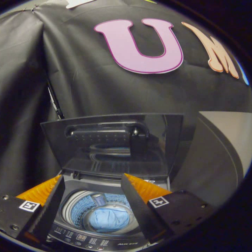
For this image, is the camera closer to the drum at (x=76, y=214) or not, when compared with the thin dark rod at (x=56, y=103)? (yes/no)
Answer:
yes
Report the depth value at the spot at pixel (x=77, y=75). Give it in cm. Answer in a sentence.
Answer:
The camera is 35.7 centimetres from the spot at pixel (x=77, y=75).
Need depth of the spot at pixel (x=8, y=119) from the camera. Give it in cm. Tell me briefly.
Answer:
Estimated at 22.2 centimetres.
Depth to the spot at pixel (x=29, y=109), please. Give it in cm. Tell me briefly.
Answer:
29.9 centimetres.
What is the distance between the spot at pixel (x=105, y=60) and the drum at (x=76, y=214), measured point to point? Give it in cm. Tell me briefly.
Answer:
Straight line: 56.1 centimetres.
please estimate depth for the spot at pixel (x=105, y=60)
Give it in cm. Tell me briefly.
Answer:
Somewhere near 33.4 centimetres.
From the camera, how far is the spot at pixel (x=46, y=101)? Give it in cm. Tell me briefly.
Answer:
36.9 centimetres from the camera.
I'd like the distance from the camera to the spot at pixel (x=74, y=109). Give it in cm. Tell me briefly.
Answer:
Close to 41.7 centimetres.
